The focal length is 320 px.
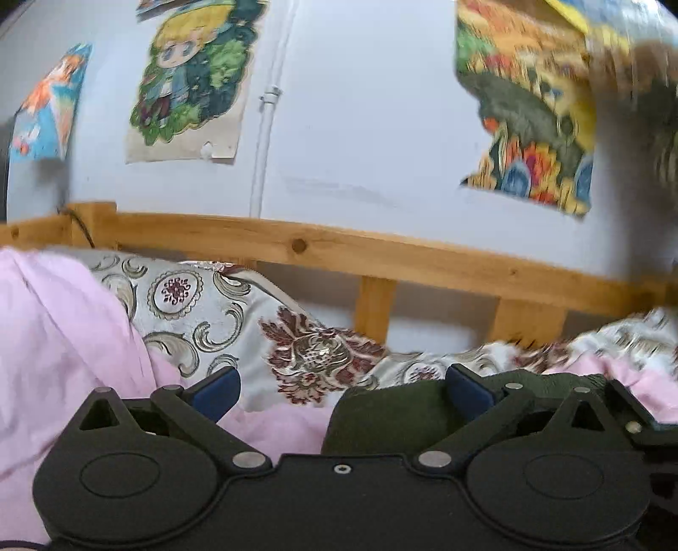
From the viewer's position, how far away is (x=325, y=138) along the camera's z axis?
0.435 meters

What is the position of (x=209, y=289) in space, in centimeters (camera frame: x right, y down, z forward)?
(-17.3, 0.0, 38.1)

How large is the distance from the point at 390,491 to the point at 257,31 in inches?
23.39

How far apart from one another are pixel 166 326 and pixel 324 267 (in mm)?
214

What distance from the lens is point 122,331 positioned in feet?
0.863

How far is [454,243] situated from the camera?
0.450 meters

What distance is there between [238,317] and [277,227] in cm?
12.8

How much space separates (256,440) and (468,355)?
27.9 centimetres

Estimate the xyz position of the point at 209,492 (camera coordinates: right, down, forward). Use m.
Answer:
(-0.025, 0.038, 0.046)

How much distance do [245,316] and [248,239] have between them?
0.353 ft

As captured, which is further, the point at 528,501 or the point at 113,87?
the point at 113,87

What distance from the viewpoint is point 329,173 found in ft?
1.473

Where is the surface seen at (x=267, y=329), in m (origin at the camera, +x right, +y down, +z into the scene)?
(-0.095, 0.051, 0.385)

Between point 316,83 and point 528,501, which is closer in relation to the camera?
point 528,501

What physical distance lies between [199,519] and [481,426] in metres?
0.068

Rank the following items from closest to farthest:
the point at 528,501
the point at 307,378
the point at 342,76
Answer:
the point at 528,501
the point at 307,378
the point at 342,76

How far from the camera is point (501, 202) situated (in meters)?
0.424

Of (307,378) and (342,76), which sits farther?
(342,76)

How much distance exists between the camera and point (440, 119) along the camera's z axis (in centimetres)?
40.4

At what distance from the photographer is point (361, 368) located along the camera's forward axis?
36.4 cm

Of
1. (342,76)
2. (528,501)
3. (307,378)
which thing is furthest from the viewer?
(342,76)

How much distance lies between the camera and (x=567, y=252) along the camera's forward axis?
1.395 feet

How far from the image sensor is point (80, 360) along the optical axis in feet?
0.726
